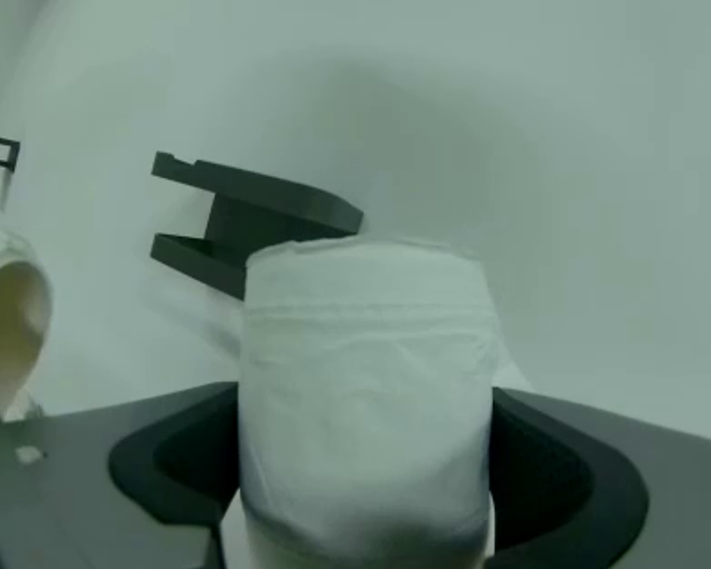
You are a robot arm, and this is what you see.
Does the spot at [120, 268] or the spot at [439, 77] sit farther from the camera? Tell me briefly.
Probably the spot at [120, 268].
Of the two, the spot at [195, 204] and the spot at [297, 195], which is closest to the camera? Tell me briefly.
Should be the spot at [297, 195].
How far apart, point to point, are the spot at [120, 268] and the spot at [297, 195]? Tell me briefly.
Just about 0.337 meters.
